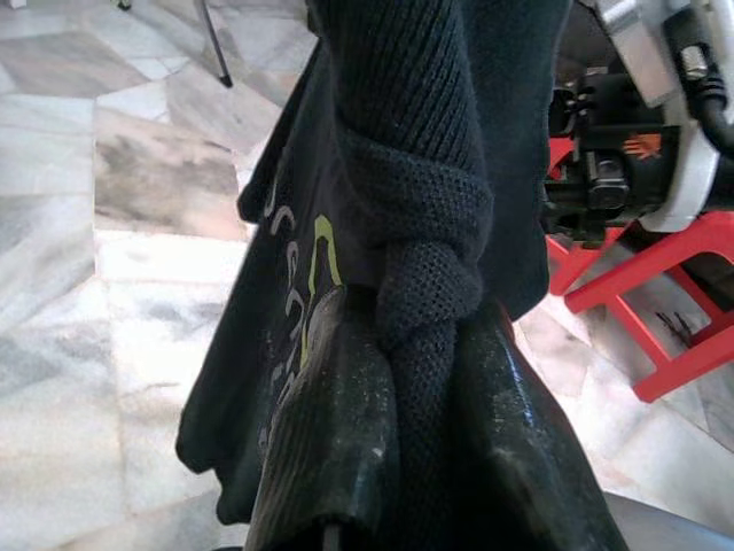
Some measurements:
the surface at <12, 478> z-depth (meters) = 0.712
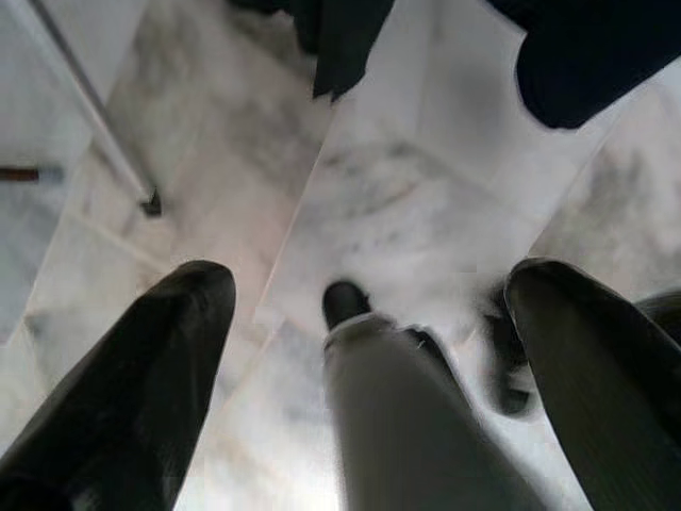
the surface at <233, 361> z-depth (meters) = 0.620
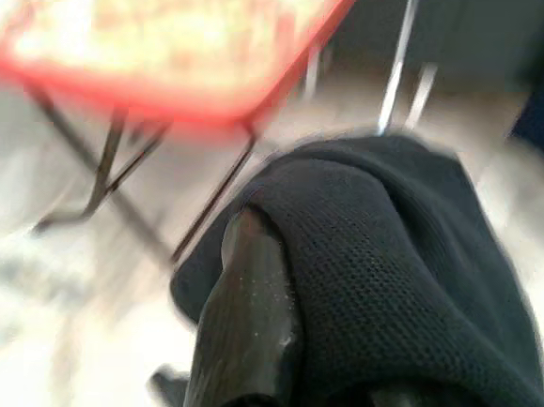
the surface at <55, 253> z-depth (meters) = 0.906
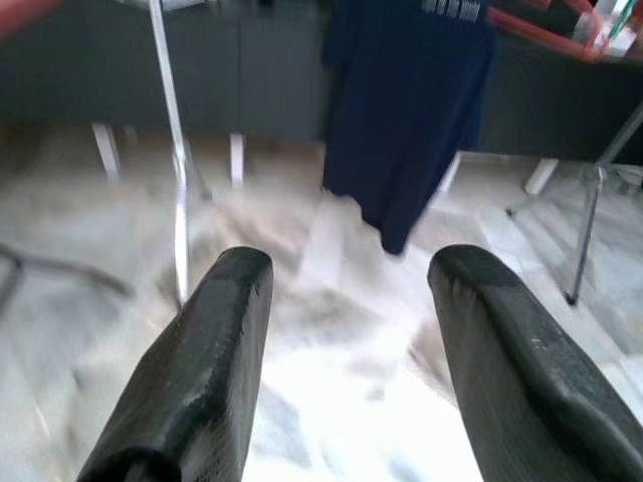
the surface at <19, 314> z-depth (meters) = 0.884
